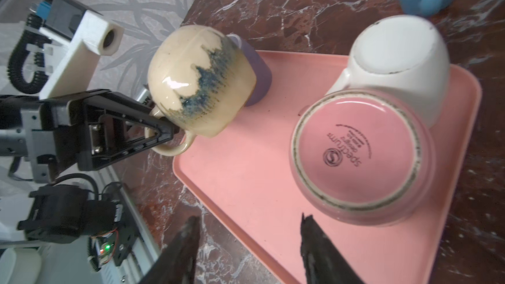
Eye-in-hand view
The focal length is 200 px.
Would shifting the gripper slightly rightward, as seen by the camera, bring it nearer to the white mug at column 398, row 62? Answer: Yes
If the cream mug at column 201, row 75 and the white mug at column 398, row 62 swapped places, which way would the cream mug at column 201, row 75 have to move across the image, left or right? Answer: Right
